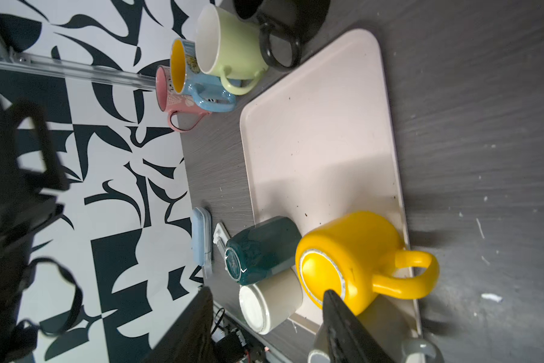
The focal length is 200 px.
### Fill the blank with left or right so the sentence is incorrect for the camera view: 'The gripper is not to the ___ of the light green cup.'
Right.

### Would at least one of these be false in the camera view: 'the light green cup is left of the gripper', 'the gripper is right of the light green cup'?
No.

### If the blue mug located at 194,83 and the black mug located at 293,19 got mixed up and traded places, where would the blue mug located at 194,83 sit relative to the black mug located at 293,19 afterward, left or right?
Right.

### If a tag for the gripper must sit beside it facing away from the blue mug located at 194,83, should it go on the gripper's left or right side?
Right.

